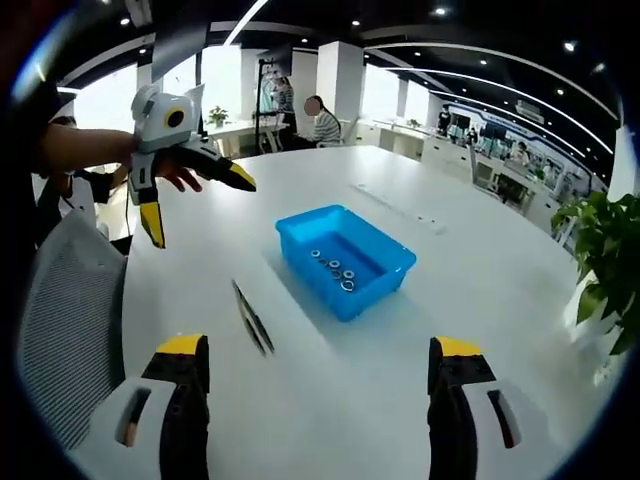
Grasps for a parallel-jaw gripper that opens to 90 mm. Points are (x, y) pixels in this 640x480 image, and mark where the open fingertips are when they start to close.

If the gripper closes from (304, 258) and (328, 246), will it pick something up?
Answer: No

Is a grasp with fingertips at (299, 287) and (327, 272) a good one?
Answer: Yes

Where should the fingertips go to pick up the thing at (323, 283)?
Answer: [[362, 281], [397, 307]]

